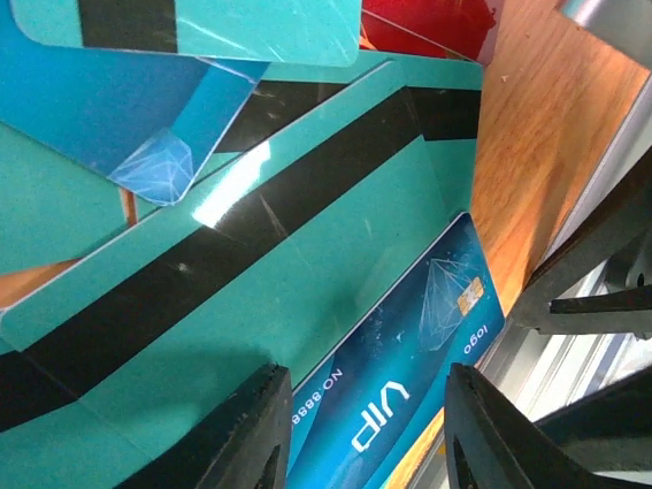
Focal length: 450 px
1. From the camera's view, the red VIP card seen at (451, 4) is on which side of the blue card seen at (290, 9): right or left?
right
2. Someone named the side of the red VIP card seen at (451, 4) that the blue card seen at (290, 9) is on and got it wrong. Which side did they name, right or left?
right
